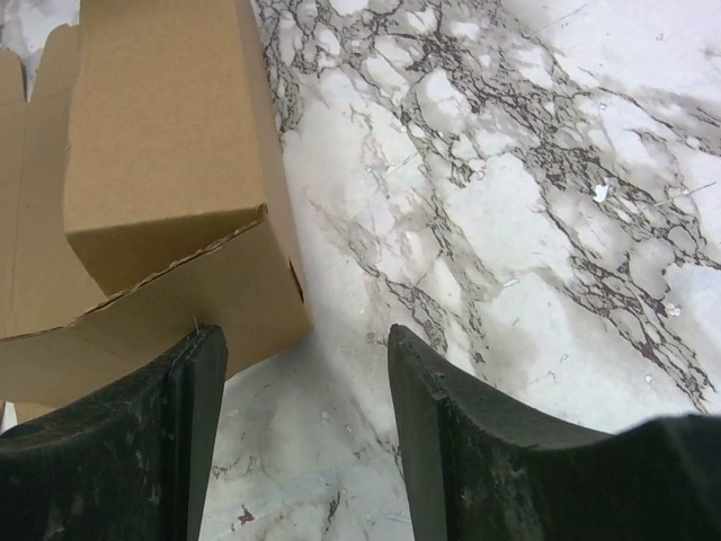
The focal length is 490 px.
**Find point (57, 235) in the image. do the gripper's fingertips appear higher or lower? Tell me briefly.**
In the image, the gripper's fingertips appear lower than point (57, 235).

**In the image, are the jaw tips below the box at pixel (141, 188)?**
Yes.

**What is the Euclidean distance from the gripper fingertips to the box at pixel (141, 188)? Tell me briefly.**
Something like 2.5 in.

